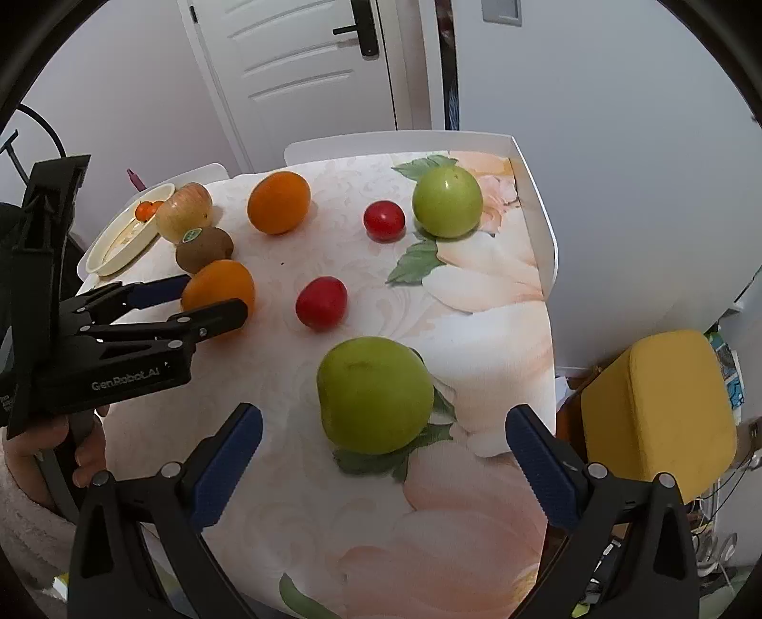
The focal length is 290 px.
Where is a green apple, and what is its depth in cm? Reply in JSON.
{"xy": [374, 385], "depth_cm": 10.4}
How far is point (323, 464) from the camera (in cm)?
13.4
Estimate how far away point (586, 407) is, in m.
0.60
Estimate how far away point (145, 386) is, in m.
0.09
